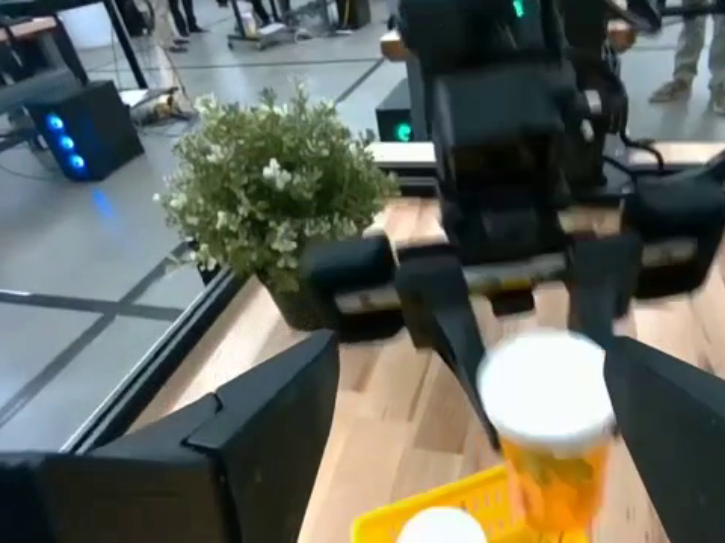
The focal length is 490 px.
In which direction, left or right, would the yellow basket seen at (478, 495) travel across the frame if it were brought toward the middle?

left

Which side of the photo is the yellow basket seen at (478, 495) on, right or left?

right

